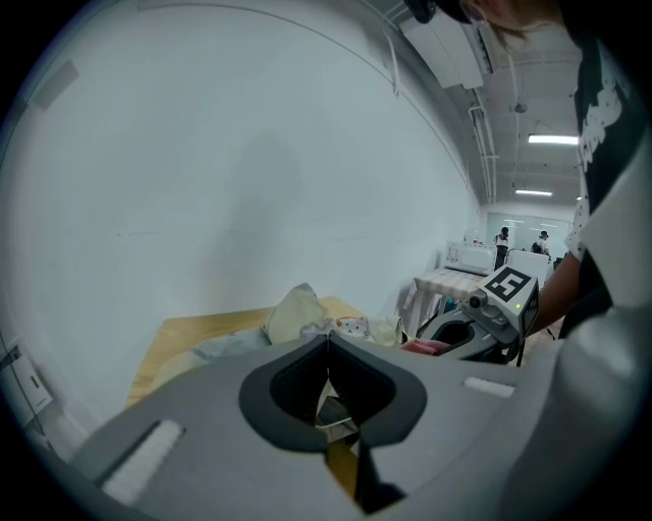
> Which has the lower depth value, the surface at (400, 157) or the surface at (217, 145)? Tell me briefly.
The closer one is the surface at (217, 145).
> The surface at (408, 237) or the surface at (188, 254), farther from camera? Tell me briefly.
The surface at (408, 237) sits farther back.
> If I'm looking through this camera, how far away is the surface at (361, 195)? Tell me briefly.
Roughly 640mm from the viewpoint.
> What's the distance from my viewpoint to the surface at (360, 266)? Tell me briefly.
Roughly 695mm.
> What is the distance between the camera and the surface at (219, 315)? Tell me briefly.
About 383mm.
